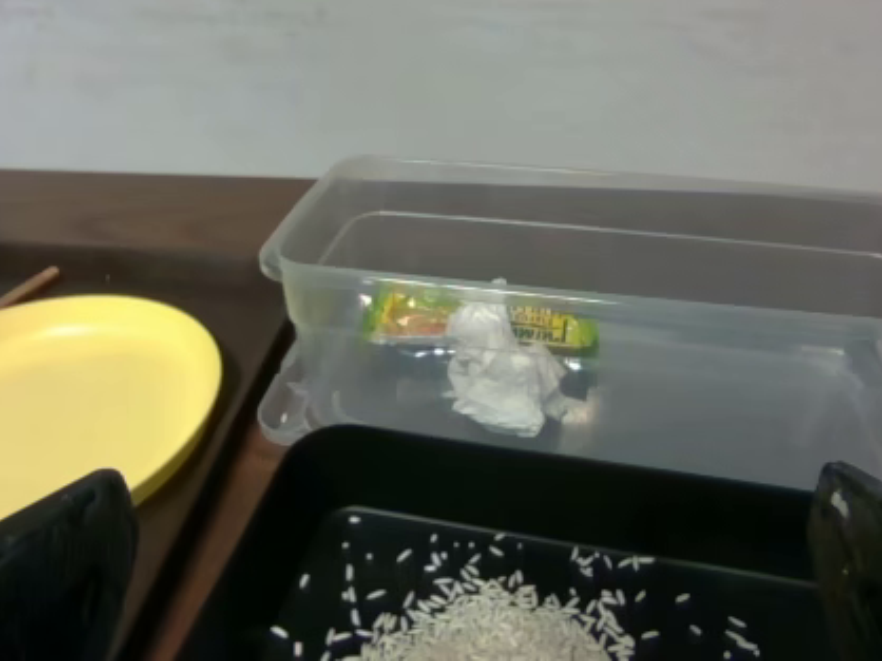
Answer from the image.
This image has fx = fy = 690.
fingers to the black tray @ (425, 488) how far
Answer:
About 200 millimeters from the black tray @ (425, 488).
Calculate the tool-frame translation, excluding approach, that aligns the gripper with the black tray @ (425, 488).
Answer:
Go 15 millimeters left and 128 millimeters down.
